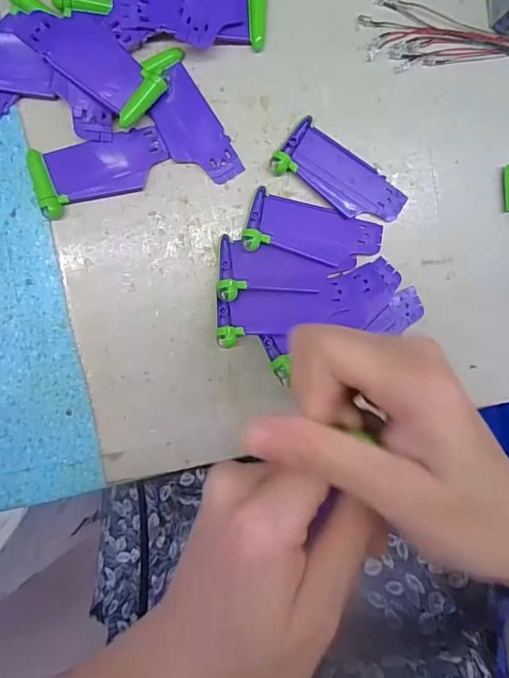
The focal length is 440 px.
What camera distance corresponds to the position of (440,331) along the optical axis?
11.88 inches

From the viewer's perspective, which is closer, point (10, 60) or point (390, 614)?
point (10, 60)

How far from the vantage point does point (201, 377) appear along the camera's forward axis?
0.299 m

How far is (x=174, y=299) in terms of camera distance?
0.290 m

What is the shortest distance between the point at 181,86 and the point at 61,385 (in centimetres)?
20.7

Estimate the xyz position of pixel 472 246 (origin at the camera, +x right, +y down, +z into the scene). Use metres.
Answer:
(0.152, -0.067, 0.295)

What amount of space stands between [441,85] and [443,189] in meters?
0.072

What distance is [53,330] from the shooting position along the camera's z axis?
0.287 m

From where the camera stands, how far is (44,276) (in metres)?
0.282

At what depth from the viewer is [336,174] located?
27.8 cm

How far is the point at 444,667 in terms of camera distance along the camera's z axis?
0.249m

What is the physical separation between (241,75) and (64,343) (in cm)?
21.0

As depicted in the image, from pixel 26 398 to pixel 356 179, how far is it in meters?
0.255

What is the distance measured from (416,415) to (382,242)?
6.58 inches

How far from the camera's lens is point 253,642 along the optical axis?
0.164 m

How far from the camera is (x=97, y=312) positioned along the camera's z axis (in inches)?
11.33

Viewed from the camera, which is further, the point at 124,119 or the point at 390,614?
the point at 390,614

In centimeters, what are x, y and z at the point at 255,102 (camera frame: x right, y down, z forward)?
(0.1, -16.0, 27.1)

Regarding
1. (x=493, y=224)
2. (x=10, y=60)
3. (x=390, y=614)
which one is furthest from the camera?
(x=390, y=614)

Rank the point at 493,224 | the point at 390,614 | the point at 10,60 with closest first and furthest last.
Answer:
1. the point at 10,60
2. the point at 493,224
3. the point at 390,614

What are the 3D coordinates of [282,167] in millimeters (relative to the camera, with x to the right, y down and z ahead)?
(19, -114, 271)

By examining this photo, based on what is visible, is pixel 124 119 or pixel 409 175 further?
pixel 409 175

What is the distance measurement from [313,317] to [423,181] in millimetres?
122
